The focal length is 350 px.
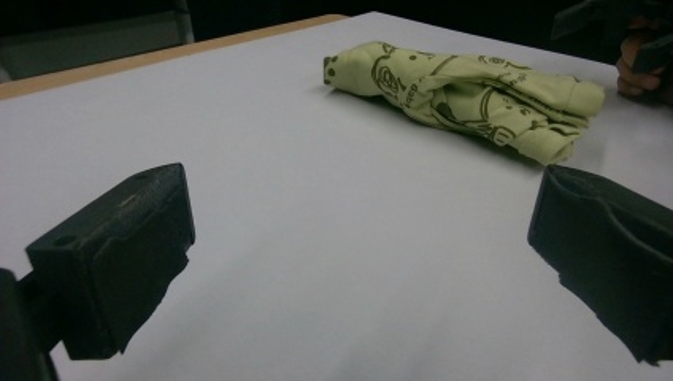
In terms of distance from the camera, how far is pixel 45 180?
0.219 meters

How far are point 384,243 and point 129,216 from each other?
0.144 metres

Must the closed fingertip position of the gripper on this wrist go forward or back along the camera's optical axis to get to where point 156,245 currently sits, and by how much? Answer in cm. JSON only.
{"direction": "back", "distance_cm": 3.9}

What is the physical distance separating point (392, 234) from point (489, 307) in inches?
2.40

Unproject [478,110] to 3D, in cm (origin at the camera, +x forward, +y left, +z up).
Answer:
(26.2, -10.8, 6.1)

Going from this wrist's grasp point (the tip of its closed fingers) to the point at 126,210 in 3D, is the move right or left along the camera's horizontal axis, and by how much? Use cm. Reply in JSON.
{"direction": "left", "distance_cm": 5.0}

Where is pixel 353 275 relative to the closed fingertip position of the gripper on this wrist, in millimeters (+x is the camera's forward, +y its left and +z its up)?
(64, 1, -41)

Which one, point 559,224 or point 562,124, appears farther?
point 562,124

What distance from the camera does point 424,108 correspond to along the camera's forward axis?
28.6 centimetres

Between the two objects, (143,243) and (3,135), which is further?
(3,135)

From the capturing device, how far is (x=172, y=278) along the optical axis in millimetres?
78

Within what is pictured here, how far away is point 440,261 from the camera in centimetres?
18.4

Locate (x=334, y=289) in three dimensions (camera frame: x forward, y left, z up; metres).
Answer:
(0.169, 0.001, -0.048)

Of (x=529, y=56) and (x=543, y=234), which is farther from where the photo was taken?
(x=529, y=56)

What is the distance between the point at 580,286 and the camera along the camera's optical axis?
2.86 inches

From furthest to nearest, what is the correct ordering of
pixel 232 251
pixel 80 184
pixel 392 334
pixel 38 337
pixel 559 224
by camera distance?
pixel 80 184 > pixel 232 251 > pixel 392 334 > pixel 559 224 > pixel 38 337

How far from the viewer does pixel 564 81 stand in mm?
261

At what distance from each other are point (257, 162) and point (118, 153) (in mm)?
102

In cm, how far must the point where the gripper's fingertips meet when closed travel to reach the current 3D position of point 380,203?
10.5

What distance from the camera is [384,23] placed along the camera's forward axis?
0.604 metres

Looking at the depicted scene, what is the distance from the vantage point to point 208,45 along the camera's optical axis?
51.1 centimetres

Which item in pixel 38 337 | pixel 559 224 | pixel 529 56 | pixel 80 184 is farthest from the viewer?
pixel 529 56

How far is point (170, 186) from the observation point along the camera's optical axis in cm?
7.8

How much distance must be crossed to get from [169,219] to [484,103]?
248 mm

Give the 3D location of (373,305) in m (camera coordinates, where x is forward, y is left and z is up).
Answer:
(0.163, -0.018, -0.054)

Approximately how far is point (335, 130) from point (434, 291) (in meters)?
0.159

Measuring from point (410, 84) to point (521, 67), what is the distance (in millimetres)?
94
